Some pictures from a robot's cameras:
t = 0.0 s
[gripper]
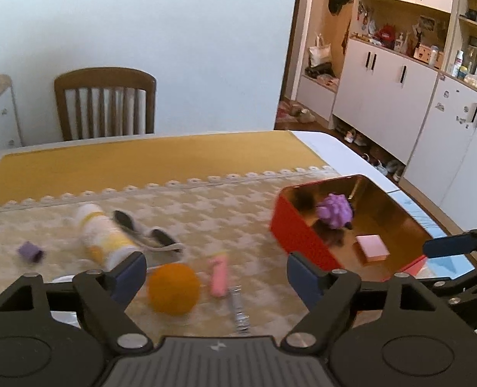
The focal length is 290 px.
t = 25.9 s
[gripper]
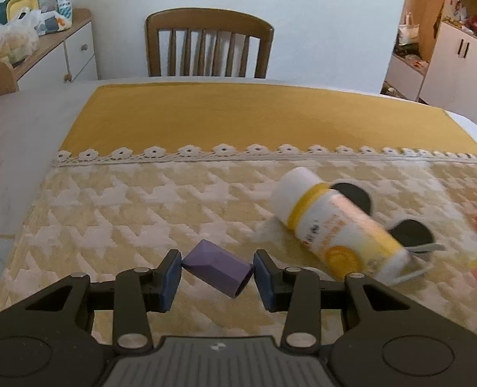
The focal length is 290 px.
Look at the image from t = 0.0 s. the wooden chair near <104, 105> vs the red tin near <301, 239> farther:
The wooden chair
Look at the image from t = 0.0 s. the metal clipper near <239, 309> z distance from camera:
29.0 centimetres
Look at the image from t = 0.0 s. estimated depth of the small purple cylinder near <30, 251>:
27.9 centimetres
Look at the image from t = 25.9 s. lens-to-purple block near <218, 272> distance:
13.6 centimetres
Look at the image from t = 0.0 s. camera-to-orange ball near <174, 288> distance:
25.0 centimetres
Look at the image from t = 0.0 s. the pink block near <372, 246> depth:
37.0 centimetres
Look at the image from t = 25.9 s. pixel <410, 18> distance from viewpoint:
215.0 centimetres
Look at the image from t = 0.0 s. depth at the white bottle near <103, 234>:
28.8 centimetres
